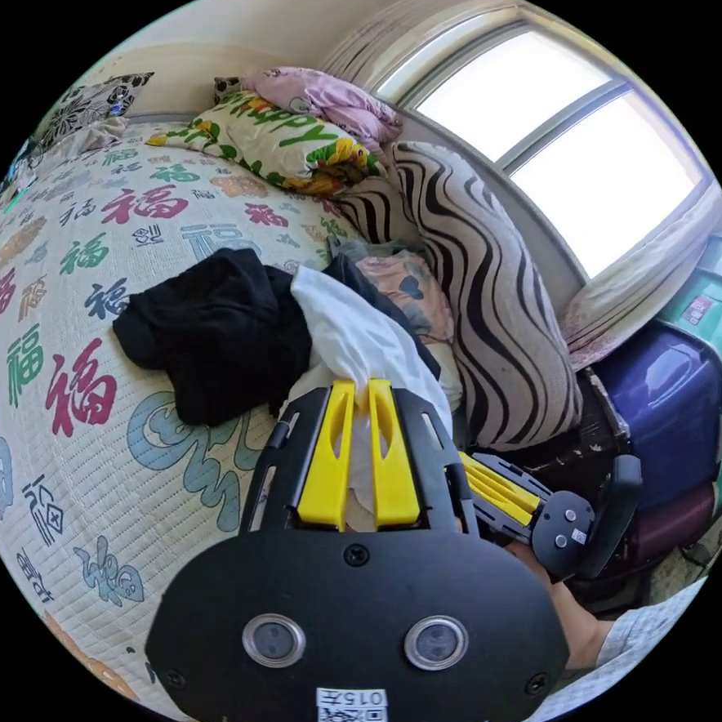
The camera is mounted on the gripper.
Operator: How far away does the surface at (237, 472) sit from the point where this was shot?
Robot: about 23.2 centimeters
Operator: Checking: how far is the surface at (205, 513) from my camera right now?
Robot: about 18.5 centimeters
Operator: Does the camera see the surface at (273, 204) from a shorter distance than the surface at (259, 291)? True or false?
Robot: false
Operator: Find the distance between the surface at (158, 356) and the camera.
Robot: about 21.6 centimeters
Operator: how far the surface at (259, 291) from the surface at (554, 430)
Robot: about 62.8 centimeters
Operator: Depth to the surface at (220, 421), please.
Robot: about 24.3 centimeters
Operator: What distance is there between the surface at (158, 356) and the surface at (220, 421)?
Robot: about 11.5 centimeters
